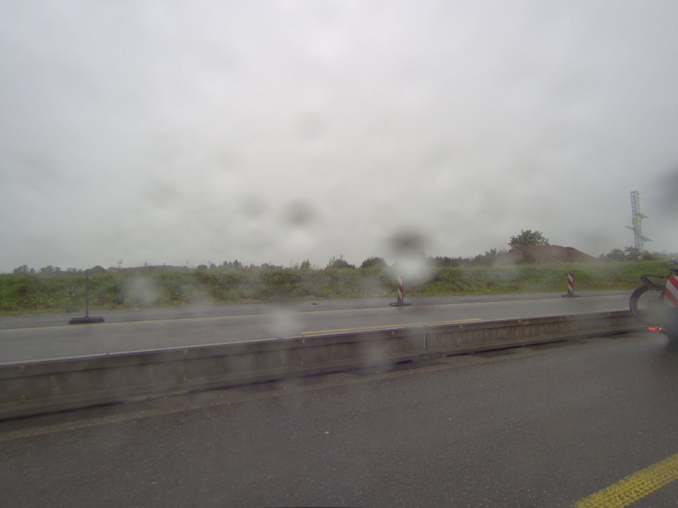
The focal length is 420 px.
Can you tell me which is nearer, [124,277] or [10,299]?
[10,299]

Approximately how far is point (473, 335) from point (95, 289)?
1623 cm

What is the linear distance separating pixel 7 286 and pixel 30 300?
1.18m

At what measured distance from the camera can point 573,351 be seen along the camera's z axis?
7.29 metres

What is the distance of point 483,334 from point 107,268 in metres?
21.0

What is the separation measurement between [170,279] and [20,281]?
19.3ft

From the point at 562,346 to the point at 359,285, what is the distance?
56.8ft

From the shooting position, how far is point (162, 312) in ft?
38.9

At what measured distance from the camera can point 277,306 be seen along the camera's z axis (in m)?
13.8

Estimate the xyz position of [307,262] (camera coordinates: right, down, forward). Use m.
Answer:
(-2.02, 0.53, 26.23)

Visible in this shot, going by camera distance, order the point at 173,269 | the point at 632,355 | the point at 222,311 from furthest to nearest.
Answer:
the point at 173,269 → the point at 222,311 → the point at 632,355

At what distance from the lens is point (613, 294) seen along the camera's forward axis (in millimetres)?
7210

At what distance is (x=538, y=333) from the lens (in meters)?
7.87

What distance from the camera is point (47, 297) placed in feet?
45.4

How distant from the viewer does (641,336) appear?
6922mm

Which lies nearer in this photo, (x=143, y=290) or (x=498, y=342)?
(x=498, y=342)

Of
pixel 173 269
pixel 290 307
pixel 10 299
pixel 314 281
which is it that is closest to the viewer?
pixel 290 307

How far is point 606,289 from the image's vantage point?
726 cm

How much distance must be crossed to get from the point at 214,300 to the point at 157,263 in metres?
6.88

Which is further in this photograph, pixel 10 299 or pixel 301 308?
pixel 10 299

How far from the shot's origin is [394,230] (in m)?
15.9

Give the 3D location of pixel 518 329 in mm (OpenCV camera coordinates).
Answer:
(3277, 1340, 7856)

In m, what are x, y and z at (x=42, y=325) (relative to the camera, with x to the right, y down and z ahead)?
(-6.95, 1.60, 9.36)
